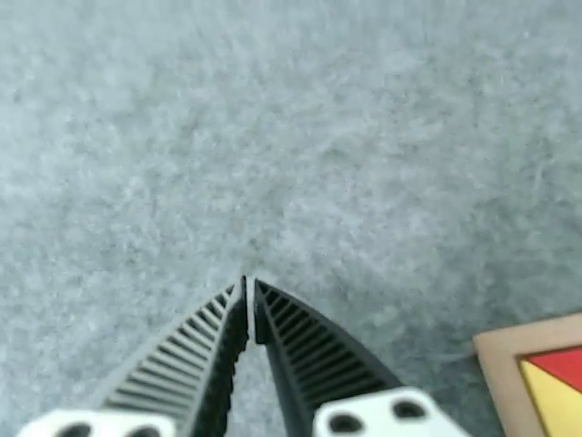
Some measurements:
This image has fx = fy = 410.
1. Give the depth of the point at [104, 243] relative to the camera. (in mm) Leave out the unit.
198
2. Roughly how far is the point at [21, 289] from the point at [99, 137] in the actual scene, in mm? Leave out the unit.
89
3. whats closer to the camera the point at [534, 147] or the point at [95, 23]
point at [534, 147]
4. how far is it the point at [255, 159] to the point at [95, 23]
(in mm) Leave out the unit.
167
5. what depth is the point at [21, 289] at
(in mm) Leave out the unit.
197
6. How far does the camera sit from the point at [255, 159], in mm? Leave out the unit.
200
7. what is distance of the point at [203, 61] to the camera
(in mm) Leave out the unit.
236
